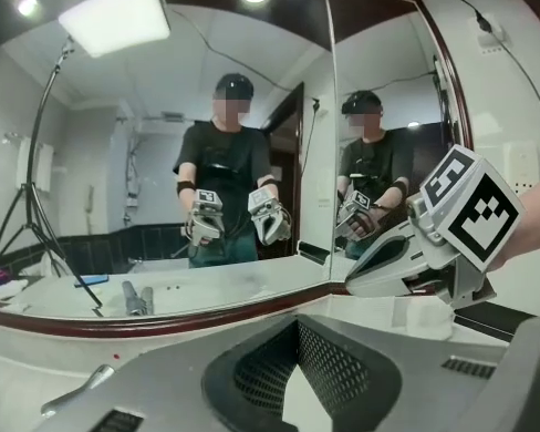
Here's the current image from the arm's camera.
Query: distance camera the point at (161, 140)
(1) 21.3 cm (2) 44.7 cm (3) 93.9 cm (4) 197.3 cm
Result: 4
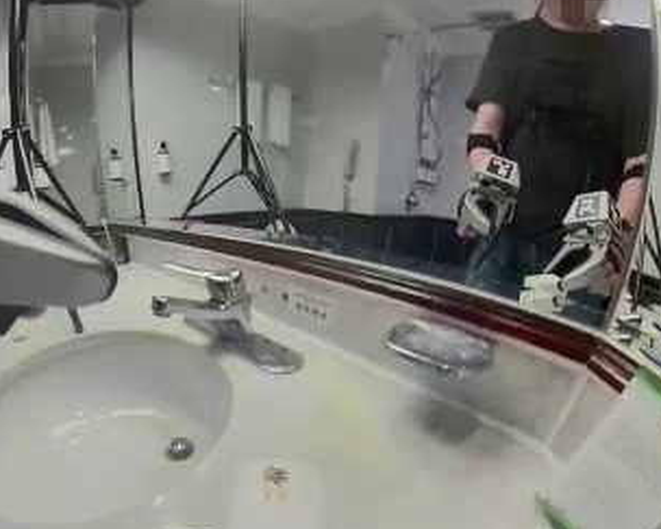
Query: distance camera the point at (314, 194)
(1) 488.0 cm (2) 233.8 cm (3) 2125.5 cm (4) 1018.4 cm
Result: 2
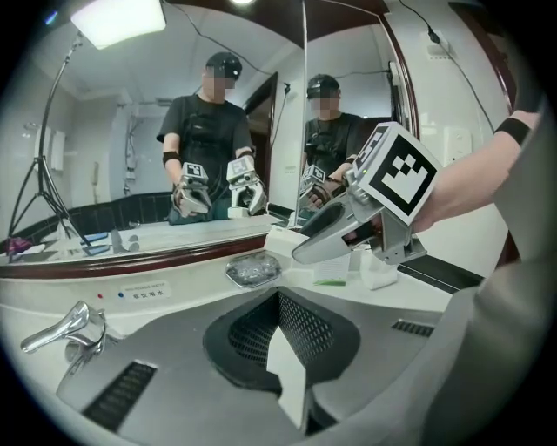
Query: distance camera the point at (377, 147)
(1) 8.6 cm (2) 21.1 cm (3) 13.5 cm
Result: 1
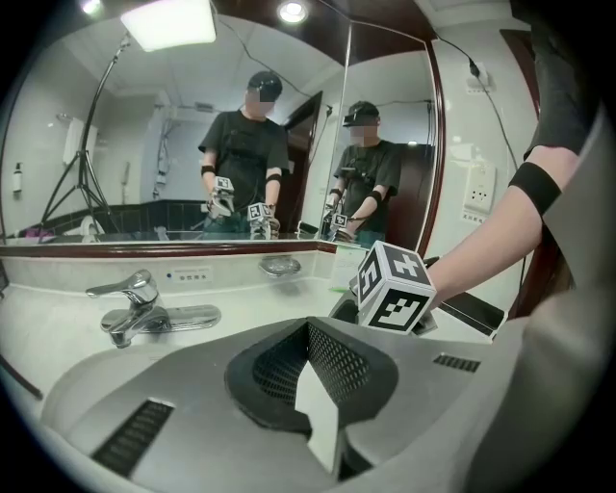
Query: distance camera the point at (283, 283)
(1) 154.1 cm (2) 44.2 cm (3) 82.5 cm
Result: 2
